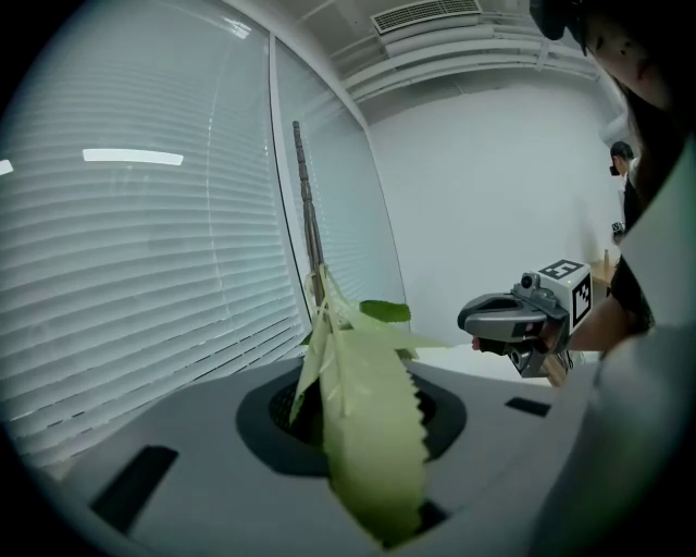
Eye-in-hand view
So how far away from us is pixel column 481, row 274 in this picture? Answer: Pixel column 481, row 274 lies at roughly 1095 millimeters from the camera.
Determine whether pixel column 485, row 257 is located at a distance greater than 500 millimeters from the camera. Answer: Yes
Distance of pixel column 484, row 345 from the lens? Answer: From the lens, pixel column 484, row 345 is about 185 millimeters away.
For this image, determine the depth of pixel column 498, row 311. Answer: Pixel column 498, row 311 lies at roughly 146 millimeters from the camera.
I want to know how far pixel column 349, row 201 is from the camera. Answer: The camera sees pixel column 349, row 201 at a depth of 693 millimeters.
